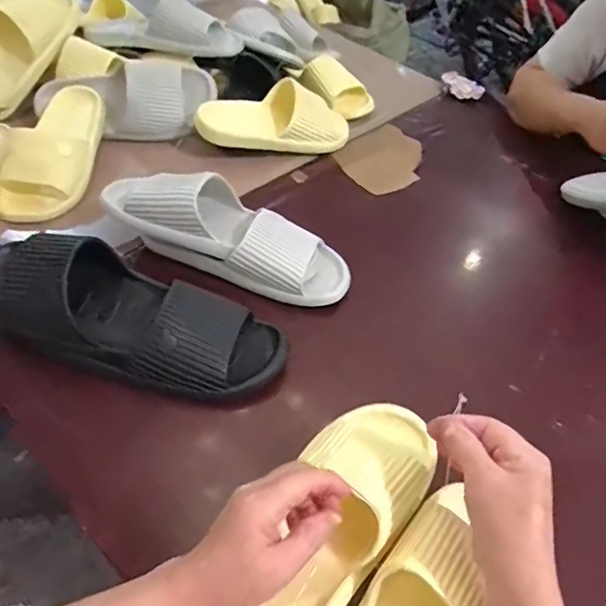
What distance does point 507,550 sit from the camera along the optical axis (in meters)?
0.323

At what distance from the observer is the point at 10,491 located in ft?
3.658

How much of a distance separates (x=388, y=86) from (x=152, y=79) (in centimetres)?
48.9

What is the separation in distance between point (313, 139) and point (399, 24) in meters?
0.922

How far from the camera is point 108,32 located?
2.774 feet

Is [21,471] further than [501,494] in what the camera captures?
Yes

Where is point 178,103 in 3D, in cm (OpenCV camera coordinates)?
(-19.8, -31.6, 79.5)

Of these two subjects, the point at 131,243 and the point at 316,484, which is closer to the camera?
the point at 316,484

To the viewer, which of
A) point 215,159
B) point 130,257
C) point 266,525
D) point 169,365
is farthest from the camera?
point 215,159

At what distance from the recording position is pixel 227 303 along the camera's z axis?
526 millimetres

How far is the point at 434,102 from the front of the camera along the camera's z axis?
1019 mm

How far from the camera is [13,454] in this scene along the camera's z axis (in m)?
1.121

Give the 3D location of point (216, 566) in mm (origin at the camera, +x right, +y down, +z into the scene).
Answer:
(-57, 174, 330)

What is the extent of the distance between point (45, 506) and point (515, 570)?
1.124 m

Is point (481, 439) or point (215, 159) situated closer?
point (481, 439)

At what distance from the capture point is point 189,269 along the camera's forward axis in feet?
2.085

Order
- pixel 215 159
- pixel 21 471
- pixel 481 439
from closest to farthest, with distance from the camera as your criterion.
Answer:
pixel 481 439 → pixel 215 159 → pixel 21 471

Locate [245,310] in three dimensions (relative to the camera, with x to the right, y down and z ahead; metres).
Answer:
(-0.061, 0.008, 0.534)

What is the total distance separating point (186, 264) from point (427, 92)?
700 millimetres

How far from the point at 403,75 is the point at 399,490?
0.914 metres

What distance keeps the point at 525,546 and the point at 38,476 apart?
1.119 metres

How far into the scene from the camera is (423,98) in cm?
102.8

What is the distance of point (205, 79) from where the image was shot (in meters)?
0.805
